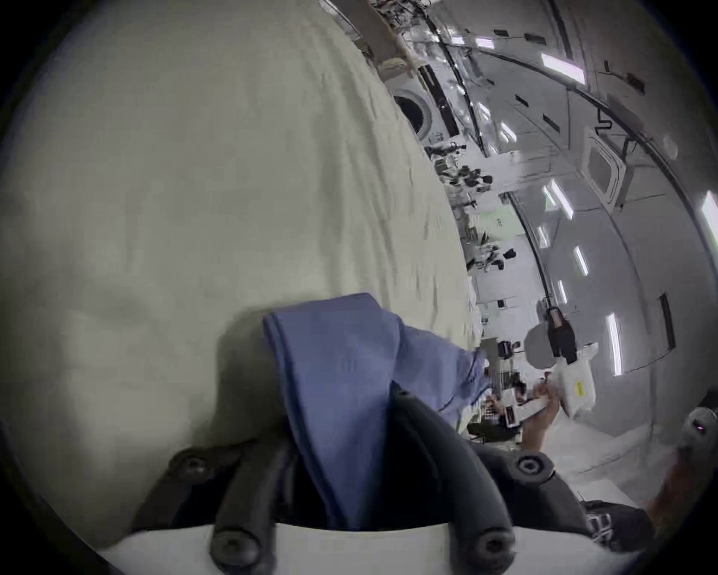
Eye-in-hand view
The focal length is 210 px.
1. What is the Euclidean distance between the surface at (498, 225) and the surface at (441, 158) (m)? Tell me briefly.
Roughly 2.97 m.
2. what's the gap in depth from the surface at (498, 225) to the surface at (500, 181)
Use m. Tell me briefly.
0.80 m.
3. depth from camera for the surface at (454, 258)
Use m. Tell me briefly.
I'd say 0.63 m.
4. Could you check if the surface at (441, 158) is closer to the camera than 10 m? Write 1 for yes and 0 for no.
1
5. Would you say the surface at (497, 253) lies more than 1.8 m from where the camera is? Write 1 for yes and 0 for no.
1
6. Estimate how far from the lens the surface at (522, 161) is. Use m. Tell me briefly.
Close to 4.56 m.
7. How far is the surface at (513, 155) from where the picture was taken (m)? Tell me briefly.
4.77 m, roughly.
